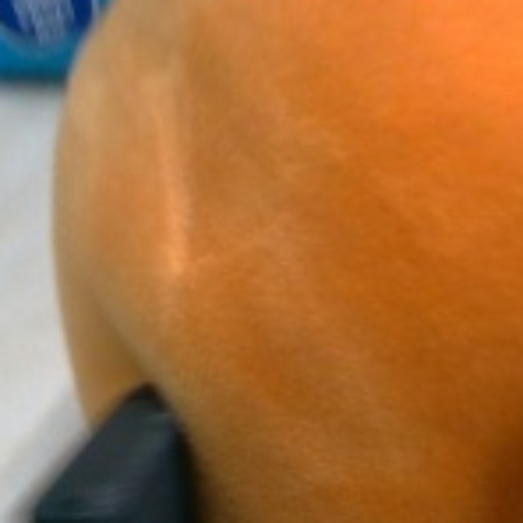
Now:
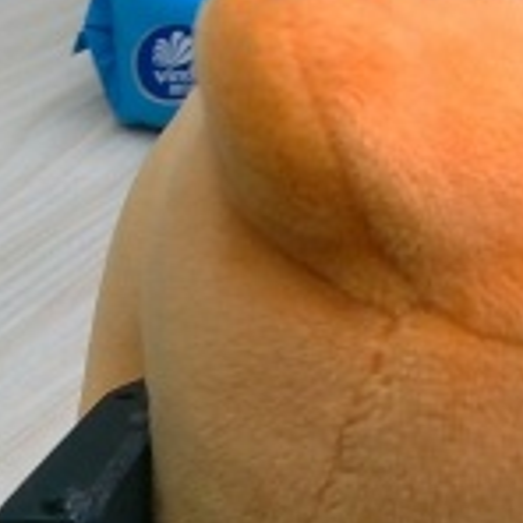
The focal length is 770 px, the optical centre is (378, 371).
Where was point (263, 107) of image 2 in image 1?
out of view
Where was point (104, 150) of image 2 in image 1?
out of view
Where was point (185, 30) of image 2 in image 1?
out of view
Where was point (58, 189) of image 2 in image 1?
out of view
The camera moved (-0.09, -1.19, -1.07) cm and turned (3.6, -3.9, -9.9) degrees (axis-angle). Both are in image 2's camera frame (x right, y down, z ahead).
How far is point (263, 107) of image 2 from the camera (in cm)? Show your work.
In image 1: out of view, so can't triangulate
Estimated depth ~ 5.6 cm
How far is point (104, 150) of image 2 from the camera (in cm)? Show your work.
In image 1: out of view, so can't triangulate
Estimated depth ~ 29.1 cm
